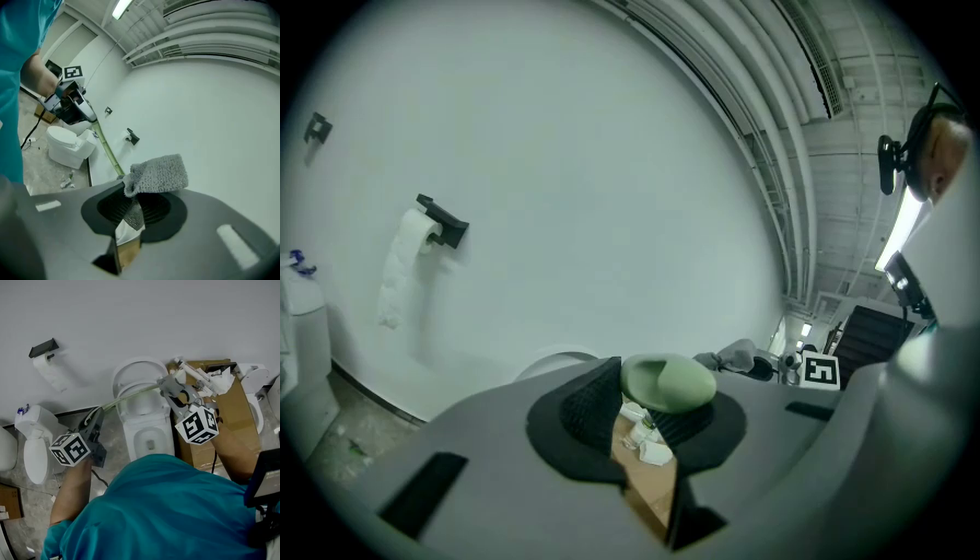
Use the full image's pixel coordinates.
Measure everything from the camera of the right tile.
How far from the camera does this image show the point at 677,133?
70.5cm

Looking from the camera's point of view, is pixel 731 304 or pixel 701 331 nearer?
pixel 701 331

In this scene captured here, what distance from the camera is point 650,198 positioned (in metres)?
0.700

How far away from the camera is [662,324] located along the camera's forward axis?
34.72 inches

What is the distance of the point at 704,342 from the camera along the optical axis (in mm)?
1169

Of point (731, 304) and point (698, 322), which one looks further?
point (731, 304)

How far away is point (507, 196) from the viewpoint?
43.9 cm

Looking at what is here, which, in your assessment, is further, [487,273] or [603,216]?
[603,216]

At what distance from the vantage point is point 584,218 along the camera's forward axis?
0.583 meters

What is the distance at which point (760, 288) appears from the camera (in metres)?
1.609

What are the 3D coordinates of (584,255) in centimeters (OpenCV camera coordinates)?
(-17.3, -8.6, 61.0)

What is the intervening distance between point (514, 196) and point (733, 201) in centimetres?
131.5

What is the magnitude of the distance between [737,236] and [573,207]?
119.6cm

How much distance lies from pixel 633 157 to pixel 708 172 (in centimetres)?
53.7

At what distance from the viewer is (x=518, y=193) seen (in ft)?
1.495

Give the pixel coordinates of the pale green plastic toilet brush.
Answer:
[669, 384]

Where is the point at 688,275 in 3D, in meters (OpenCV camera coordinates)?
(0.332, -0.017, 0.915)

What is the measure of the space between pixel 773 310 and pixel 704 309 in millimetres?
2174
